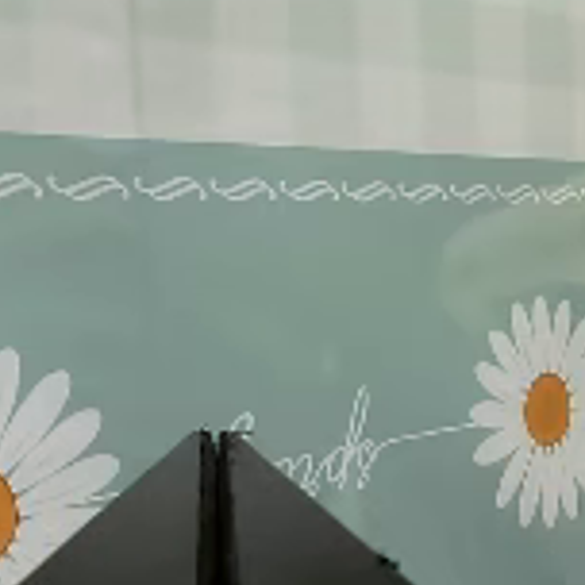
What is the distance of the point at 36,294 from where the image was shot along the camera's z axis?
32.1 centimetres

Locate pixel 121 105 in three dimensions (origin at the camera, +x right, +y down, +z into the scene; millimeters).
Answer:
(-64, -70, 345)

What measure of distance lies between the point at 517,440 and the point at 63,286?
25.6 cm

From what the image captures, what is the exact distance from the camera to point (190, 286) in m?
0.36

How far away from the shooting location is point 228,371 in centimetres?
36.9

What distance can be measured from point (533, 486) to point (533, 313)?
0.291ft

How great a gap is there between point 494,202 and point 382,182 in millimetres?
75

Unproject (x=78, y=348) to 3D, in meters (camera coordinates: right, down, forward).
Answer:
(-0.077, 0.020, 0.330)

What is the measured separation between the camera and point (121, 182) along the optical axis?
0.34 m

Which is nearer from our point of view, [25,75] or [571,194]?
[25,75]

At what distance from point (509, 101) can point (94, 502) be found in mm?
292

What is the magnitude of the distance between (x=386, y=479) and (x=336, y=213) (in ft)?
0.40

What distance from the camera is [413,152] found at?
43.9 cm

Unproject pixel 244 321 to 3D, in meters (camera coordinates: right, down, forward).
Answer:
(-0.020, 0.012, 0.375)

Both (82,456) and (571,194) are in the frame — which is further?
(571,194)

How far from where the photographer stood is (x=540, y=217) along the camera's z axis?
493 millimetres

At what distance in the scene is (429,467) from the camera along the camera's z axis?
43.5 centimetres

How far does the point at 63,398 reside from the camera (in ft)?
1.07

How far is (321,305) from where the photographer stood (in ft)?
1.31

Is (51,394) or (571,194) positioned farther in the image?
(571,194)

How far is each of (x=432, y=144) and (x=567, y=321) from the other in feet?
0.43
